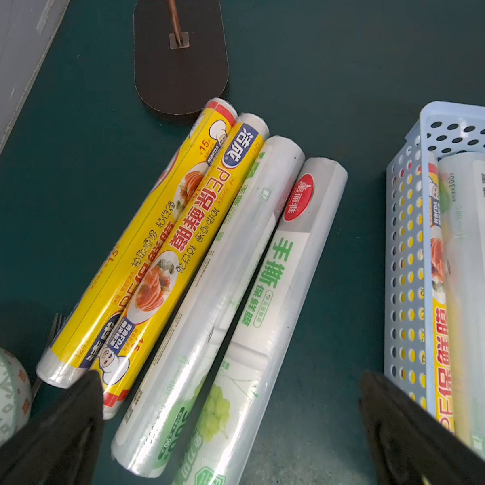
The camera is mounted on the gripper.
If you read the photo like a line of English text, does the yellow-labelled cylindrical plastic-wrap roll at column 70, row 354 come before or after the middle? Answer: before
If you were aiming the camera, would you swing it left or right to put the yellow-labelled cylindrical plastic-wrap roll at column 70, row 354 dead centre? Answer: left
